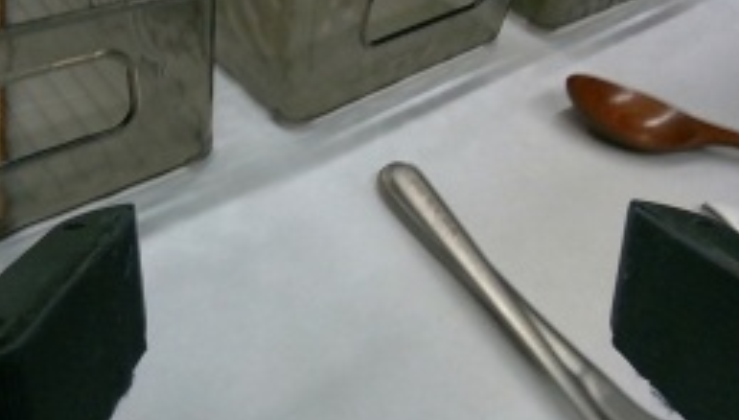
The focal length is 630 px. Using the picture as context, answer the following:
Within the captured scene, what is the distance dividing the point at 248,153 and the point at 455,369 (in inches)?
4.62

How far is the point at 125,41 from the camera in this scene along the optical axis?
183mm

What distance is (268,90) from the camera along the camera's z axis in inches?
10.36

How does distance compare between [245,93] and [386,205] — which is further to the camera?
[245,93]

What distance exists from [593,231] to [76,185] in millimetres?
198

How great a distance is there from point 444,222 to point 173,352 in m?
0.106

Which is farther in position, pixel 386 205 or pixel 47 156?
pixel 386 205

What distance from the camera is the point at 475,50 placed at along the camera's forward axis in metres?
0.337

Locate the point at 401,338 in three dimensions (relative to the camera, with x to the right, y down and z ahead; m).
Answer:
(0.010, 0.042, 0.207)

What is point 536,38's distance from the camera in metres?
0.356

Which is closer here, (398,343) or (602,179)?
(398,343)

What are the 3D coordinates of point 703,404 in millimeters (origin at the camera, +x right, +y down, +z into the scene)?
(43, 25, 85)

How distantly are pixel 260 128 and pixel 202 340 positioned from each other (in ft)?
0.343

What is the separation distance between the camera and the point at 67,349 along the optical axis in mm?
70

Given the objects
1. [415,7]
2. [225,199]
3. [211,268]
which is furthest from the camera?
[415,7]

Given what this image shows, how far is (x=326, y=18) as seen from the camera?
0.234 m

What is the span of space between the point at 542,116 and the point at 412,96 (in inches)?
2.51

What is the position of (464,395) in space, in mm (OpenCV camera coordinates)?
(29, 58, 198)

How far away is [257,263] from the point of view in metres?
0.217

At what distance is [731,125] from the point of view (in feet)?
1.083

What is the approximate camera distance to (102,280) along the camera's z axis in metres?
0.079

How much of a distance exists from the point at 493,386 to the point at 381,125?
0.127 metres

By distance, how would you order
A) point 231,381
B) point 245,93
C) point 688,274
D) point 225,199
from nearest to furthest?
point 688,274
point 231,381
point 225,199
point 245,93
